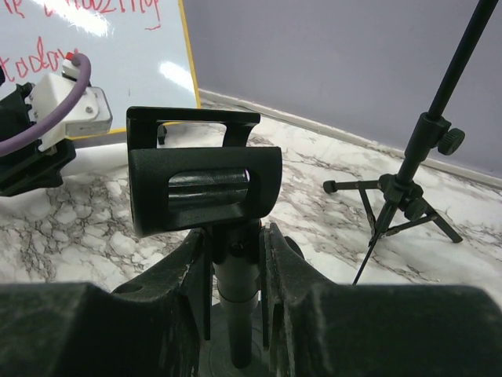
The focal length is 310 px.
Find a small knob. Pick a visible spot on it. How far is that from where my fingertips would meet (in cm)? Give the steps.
Where the fingertips would meet: at (241, 231), depth ≈ 14.9 cm
Small knob: at (450, 141), depth ≈ 23.4 cm
Forward = object depth - fingertip depth = 23.4 - 14.9 = 8.5 cm
Right of the fingertips ≈ 15.7 cm
Down from the fingertips ≈ -5.7 cm
Distance = √(forward² + right² + down²) = √(8.5² + 15.7² + (-5.7)²) = 18.7 cm
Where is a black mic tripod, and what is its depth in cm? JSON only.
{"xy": [403, 194], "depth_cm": 28.9}
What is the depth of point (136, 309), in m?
0.047
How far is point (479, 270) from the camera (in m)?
0.326
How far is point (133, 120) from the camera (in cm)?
10.4
